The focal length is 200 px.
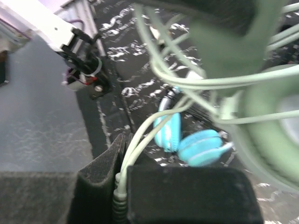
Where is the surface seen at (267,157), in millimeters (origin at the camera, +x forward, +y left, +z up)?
(149, -84, -32)

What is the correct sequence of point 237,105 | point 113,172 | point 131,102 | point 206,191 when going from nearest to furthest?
point 206,191 < point 113,172 < point 237,105 < point 131,102

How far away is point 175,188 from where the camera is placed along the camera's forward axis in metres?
0.032

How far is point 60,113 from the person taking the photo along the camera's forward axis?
583mm

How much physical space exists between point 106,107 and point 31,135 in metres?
0.254

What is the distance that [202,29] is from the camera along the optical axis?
105 mm

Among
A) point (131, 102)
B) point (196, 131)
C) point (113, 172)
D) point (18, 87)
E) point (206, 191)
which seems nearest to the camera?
point (206, 191)

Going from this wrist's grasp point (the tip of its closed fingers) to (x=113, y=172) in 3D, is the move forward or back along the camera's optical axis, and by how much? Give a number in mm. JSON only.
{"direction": "back", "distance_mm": 69}

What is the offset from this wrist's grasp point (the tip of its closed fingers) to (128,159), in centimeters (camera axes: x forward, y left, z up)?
(-5.1, -0.6, -0.4)

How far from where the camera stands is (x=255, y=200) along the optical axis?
33mm

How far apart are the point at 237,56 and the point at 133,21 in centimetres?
57.6

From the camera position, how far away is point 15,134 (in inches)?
23.95

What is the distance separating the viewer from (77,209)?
1.63 inches

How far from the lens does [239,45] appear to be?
0.324 feet

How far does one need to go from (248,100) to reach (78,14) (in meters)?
0.718

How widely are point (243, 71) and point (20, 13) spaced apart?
440 millimetres

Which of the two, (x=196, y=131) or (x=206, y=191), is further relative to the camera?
(x=196, y=131)

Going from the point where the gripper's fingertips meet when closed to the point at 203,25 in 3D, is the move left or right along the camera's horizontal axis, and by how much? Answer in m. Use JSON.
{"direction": "right", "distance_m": 0.043}

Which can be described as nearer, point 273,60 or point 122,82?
point 273,60

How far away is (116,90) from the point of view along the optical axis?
0.558m

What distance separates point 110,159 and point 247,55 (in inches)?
3.33

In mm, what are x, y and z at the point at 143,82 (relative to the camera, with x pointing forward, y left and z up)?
(542, 17, 79)

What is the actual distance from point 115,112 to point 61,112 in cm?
17.6

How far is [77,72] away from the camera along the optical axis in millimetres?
599

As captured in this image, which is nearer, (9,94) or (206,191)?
(206,191)

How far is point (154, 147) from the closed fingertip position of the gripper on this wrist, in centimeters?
33.9

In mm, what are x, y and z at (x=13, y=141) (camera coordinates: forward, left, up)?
(602, 424, -93)
